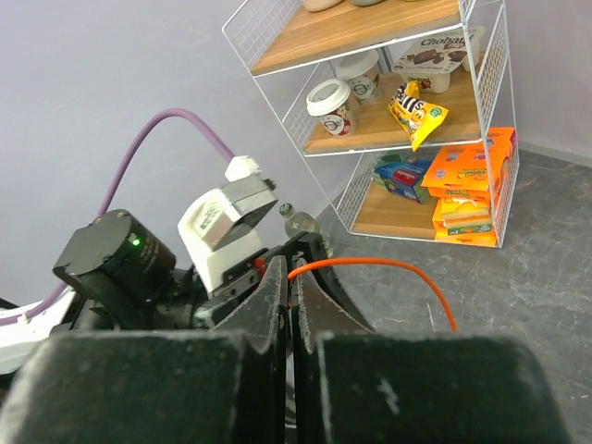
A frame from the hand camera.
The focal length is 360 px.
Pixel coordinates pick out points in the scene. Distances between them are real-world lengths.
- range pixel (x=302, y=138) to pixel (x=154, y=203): 32.7 cm
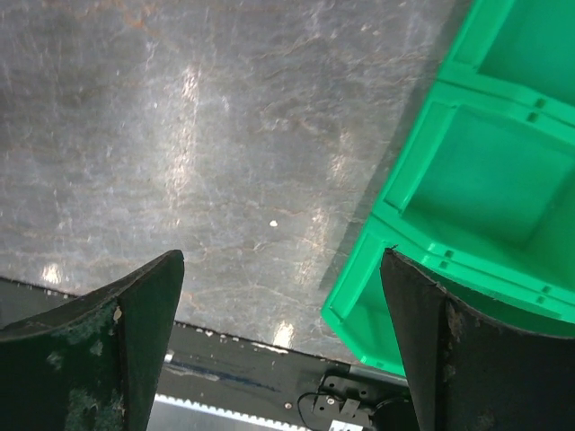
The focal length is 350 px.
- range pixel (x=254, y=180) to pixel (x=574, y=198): 29.4 cm
